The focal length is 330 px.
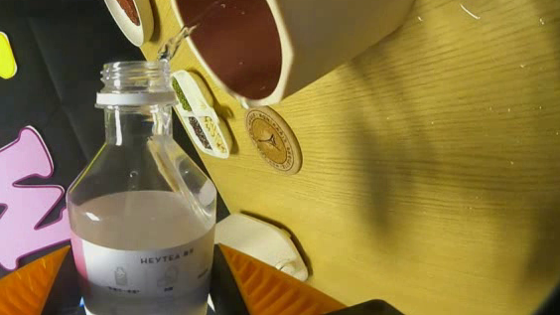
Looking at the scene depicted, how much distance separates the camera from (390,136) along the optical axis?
206 millimetres

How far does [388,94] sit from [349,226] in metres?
0.169

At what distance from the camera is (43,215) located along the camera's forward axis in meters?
0.596

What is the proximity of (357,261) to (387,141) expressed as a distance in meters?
0.180

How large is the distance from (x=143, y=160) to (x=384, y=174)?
17.6 cm

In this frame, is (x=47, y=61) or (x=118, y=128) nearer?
(x=118, y=128)

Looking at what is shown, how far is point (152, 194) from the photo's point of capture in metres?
0.105

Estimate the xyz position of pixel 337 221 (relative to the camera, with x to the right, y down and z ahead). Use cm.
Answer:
(6.2, 7.3, 32.8)

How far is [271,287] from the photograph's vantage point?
0.117 meters

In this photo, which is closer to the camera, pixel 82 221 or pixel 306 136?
pixel 82 221

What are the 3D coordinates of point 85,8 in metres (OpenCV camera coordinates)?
(-0.477, -0.449, 0.648)

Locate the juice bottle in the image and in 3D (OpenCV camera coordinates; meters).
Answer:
[144, 243], at (-0.042, 0.034, 0.099)

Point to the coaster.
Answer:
(273, 139)

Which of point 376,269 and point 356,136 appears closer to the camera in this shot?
point 356,136

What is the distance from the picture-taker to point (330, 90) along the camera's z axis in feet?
0.764

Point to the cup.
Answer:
(300, 15)

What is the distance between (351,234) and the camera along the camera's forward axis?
0.316 metres

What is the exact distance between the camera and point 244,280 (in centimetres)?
12.1

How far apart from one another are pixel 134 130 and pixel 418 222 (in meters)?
0.206

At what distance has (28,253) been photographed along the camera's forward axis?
576mm
